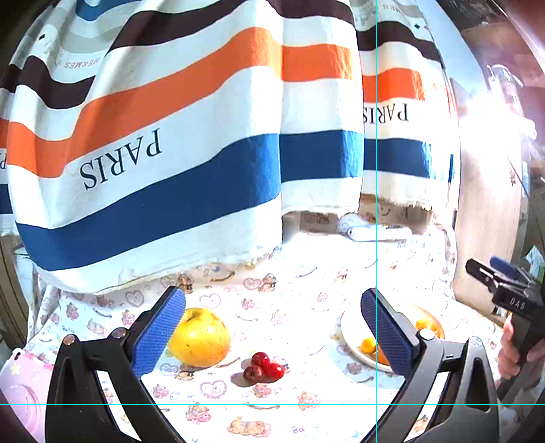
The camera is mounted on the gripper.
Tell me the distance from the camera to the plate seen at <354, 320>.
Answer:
12.9 in
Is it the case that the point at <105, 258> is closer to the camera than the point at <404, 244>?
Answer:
yep
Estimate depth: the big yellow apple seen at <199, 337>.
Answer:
8.6 in
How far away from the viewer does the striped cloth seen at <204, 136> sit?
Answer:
8.0 in
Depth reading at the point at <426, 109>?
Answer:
9.7 in
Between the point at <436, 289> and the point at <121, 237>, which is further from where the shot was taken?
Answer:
the point at <436, 289>
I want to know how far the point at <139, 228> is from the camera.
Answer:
8.4 in
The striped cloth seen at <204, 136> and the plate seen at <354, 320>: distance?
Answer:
14.4 in
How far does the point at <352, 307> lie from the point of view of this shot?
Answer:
13.4 in
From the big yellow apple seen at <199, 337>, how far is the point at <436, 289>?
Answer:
22.2 in
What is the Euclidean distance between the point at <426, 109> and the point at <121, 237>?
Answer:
19.9 in
